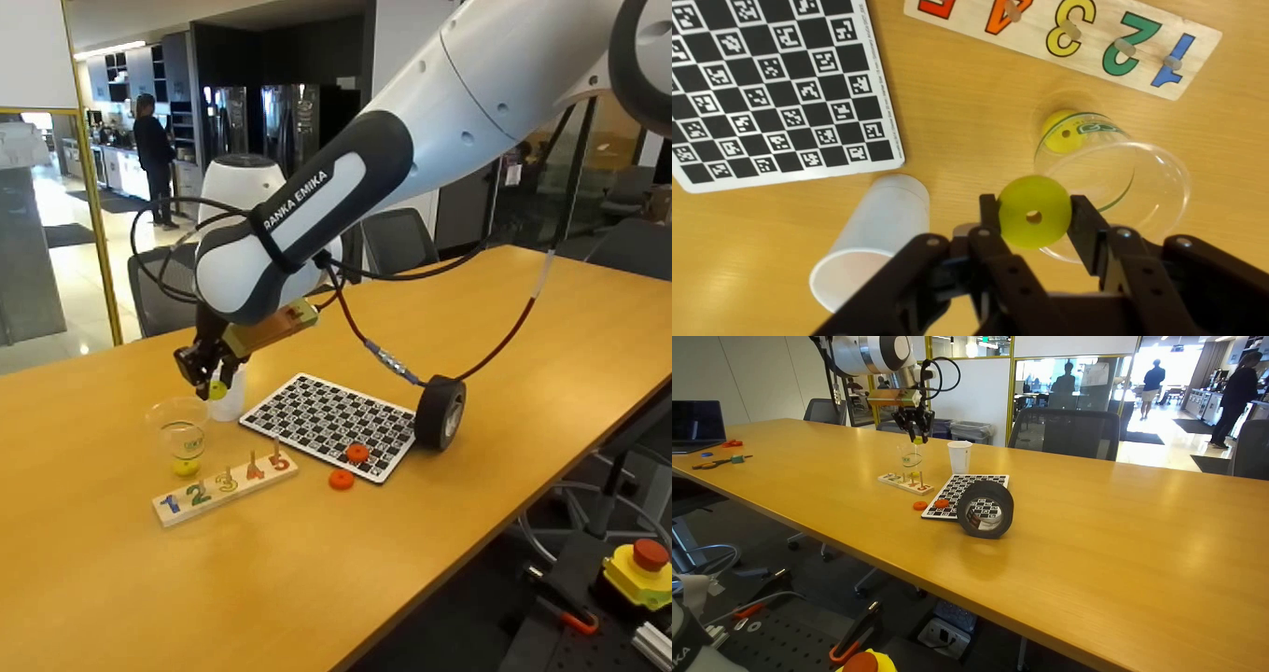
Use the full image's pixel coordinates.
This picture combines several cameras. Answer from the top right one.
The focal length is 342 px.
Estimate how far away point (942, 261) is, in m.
0.114
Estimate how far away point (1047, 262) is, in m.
0.392
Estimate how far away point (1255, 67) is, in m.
0.261
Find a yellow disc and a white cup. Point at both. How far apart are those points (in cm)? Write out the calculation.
Yellow disc: pixel (1033, 193), depth: about 15.8 cm
White cup: pixel (891, 215), depth: about 26.4 cm
Offset across the image: about 9.3 cm
Depth offset = 26.4 - 15.8 = 10.6 cm
Distance = sqrt(offset across the image^2 + depth offset^2) = sqrt(9.3^2 + 10.6^2) = 14.1 cm
